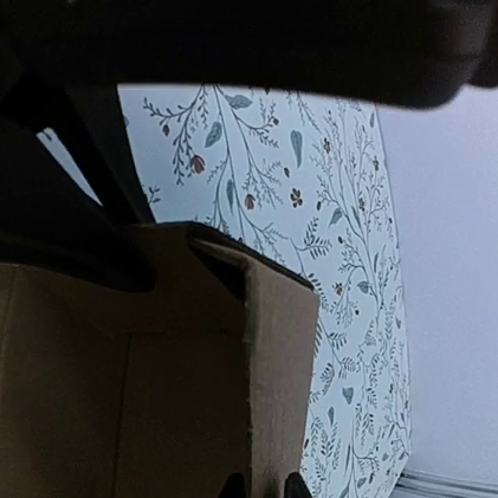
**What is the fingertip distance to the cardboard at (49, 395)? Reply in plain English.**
About 11.2cm.

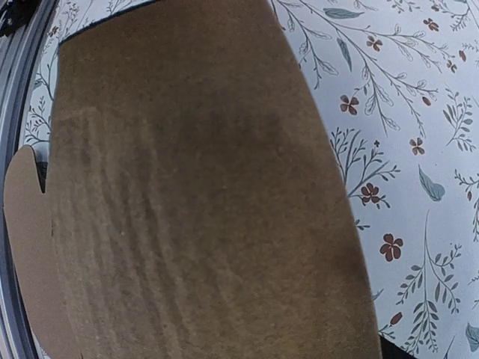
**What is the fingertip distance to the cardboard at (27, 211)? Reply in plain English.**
About 18.0cm.

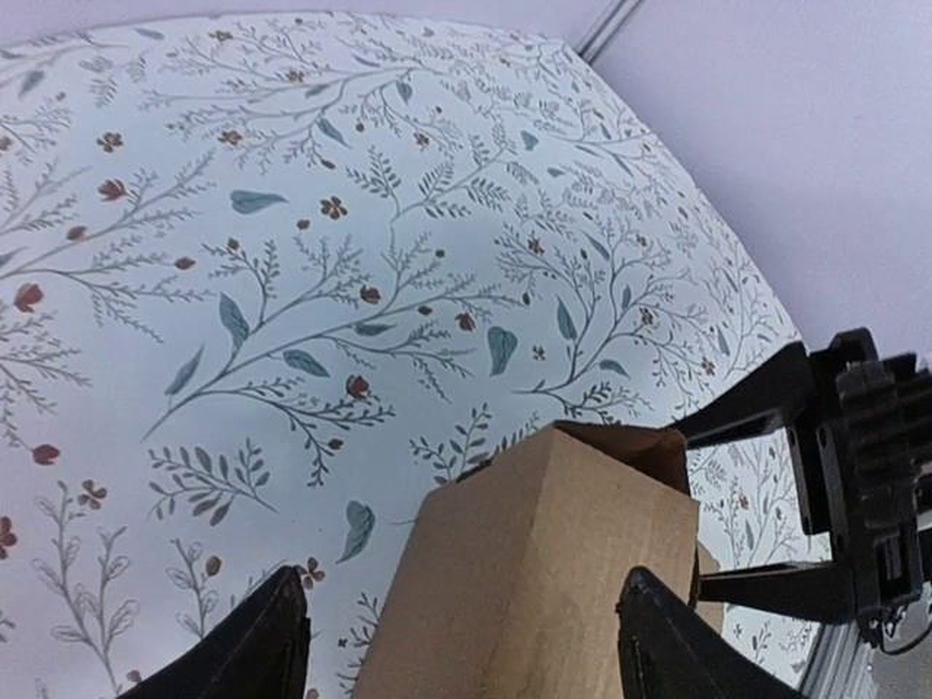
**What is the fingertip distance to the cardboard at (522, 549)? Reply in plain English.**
About 2.8cm.

